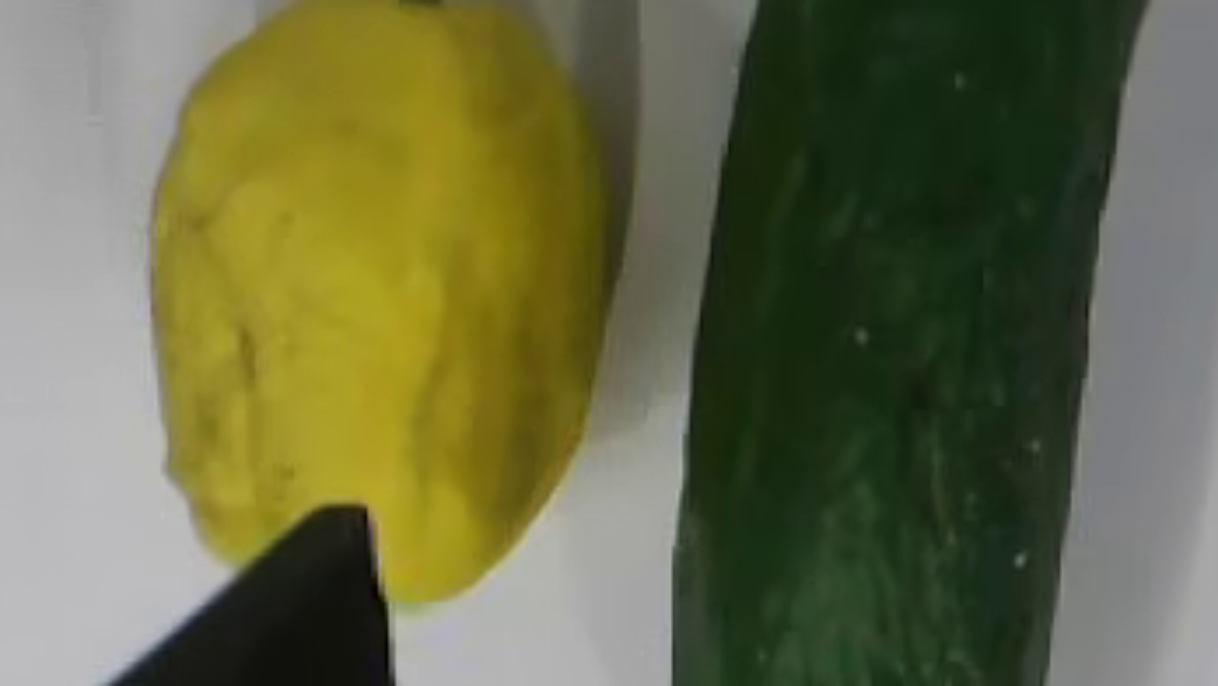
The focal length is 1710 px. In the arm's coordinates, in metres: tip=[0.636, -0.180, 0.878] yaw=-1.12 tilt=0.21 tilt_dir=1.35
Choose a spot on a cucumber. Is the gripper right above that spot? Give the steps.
Cucumber: pixel (922, 362)
Spot straight below the gripper: (873, 395)
Offset right in the picture ~ 0.004 m
Offset up in the picture ~ 0.004 m
Picture right, in the arm's axes = (cos(yaw), sin(yaw)) = (cos(-1.12), sin(-1.12)) = (0.436, -0.900)
Picture up, in the arm's axes = (-sin(yaw), cos(yaw)) = (0.900, 0.436)
Move = offset right * picture right + offset up * picture up = 0.004 * (0.436, -0.900) + 0.004 * (0.900, 0.436) = (0.005, -0.002) m
New position = tip + move = (0.636, -0.180) + (0.005, -0.002) = (0.641, -0.182) m
Length of the move = sqrt(0.005**2 + (-0.002)**2) = 0.005 m
Lined up (within 0.02 m)? 0.005 < 0.02, so yes
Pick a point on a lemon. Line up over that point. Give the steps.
Lemon: pixel (379, 288)
Spot straight below the gripper: (873, 395)
Offset right in the picture ~ -0.047 m
Offset up in the picture ~ 0.008 m
Picture right, in the arm's axes = (cos(yaw), sin(yaw)) = (cos(-1.12), sin(-1.12)) = (0.436, -0.900)
Picture up, in the arm's axes = (-sin(yaw), cos(yaw)) = (0.900, 0.436)
Move = offset right * picture right + offset up * picture up = -0.047 * (0.436, -0.900) + 0.008 * (0.900, 0.436) = (-0.013, 0.046) m
New position = tip + move = (0.636, -0.180) + (-0.013, 0.046) = (0.623, -0.134) m
Length of the move = sqrt((-0.013)**2 + 0.046**2) = 0.048 m
Lined up before moving (within 0.02 m)? 0.048 >= 0.02, so no
